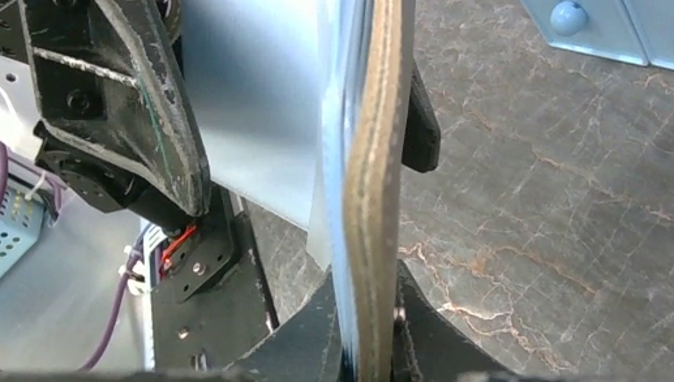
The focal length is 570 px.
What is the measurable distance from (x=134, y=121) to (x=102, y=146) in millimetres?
19

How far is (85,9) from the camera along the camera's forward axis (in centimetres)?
16.8

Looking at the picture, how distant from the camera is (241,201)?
1.641ft

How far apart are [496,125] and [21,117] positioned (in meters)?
0.324

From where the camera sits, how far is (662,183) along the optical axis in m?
0.260

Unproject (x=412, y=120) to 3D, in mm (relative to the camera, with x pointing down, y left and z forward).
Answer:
(-20, -22, 162)

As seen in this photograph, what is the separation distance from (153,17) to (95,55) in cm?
3.7

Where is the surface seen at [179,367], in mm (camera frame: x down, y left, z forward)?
(132, 117, 425)

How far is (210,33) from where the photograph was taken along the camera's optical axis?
16.4 centimetres

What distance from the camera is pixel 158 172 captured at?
0.144 meters

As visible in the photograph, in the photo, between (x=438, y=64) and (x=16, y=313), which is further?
(x=16, y=313)

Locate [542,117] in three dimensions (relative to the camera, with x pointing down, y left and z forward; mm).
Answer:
(-43, -123, 329)

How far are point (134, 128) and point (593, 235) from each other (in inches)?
8.58

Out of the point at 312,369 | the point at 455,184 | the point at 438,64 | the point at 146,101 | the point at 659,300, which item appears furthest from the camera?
the point at 438,64

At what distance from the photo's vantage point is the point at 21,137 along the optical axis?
0.416 metres

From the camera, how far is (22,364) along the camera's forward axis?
612 mm

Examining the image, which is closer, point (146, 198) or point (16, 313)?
point (146, 198)

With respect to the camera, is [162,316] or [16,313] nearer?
[162,316]

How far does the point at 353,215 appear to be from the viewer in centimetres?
8.0

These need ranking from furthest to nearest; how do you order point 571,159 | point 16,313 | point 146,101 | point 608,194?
point 16,313, point 571,159, point 608,194, point 146,101

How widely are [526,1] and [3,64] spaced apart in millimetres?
349

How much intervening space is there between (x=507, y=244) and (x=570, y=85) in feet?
0.349

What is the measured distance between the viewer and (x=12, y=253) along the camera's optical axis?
767 mm
